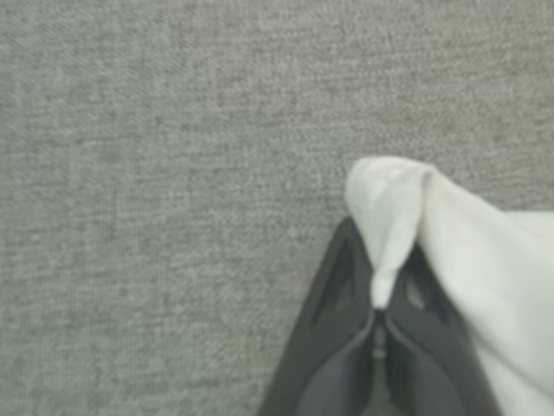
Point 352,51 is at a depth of 4.3 inches.
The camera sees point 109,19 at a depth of 4.5 inches.
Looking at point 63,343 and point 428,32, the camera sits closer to point 63,343.
